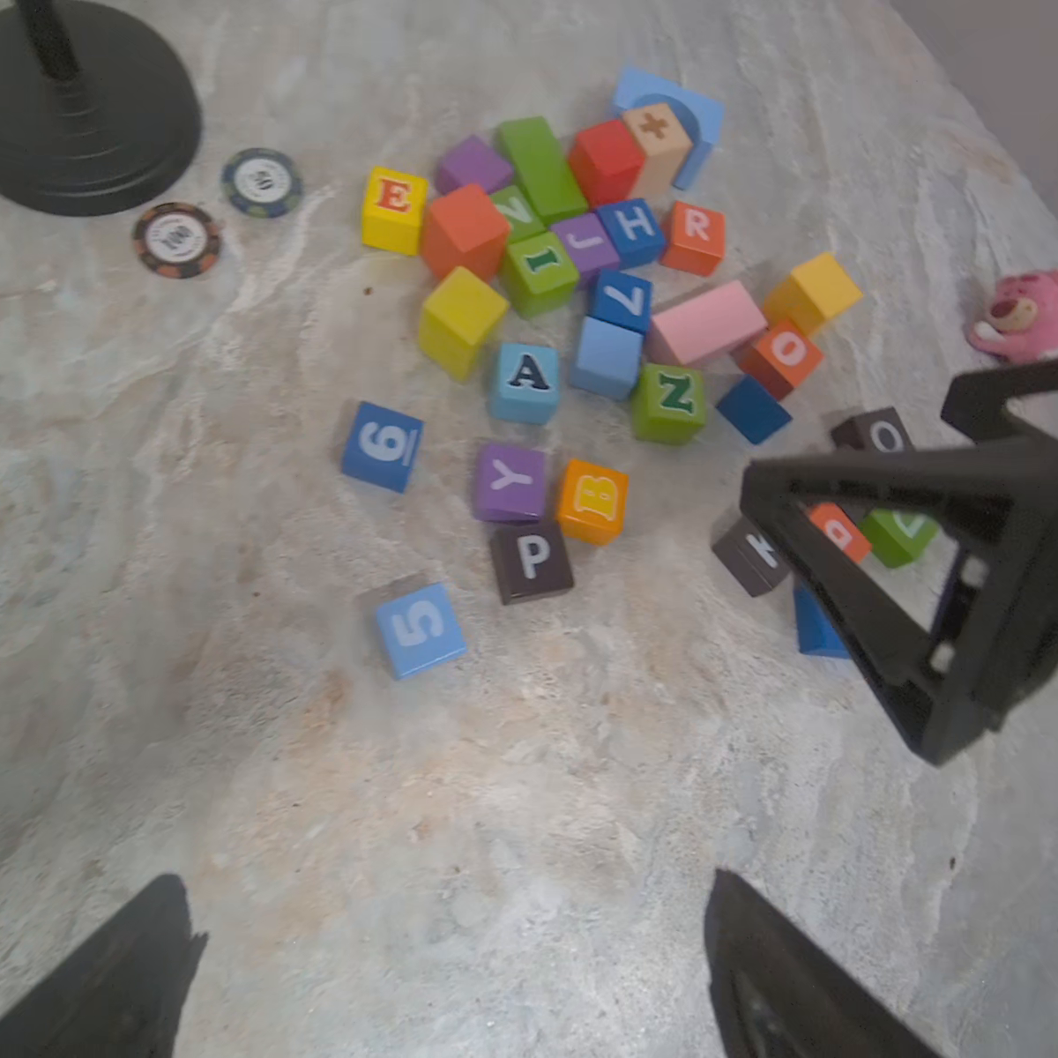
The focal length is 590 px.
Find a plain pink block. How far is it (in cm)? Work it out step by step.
Position in the image: (707, 324)
Opposite edges: (646, 352), (756, 305)
Span in the image = sqrt((756 - 646)^2 + (352 - 305)^2) = 120 px
True span: about 6.4 cm
Distance from the camera = focal length * true span / span in the image = 590 * 6.4 / 120 = 31.5 cm
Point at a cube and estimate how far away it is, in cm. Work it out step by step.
Position in the image: (466, 306)
Opposite edges: (425, 302), (488, 340)
Span in the image = sqrt((488 - 425)^2 + (340 - 302)^2) = 74 px
True span: about 3.2 cm
Distance from the camera = focal length * true span / span in the image = 590 * 3.2 / 74 = 25.5 cm
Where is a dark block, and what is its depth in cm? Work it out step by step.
Position in the image: (531, 553)
Opposite edges: (494, 568), (567, 553)
Span in the image = sqrt((567 - 494)^2 + (568 - 553)^2) = 75 px
True span: about 3.2 cm
Distance from the camera = focal length * true span / span in the image = 590 * 3.2 / 75 = 25.2 cm
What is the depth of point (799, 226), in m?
0.350
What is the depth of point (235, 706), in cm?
23.1
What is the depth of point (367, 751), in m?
0.234
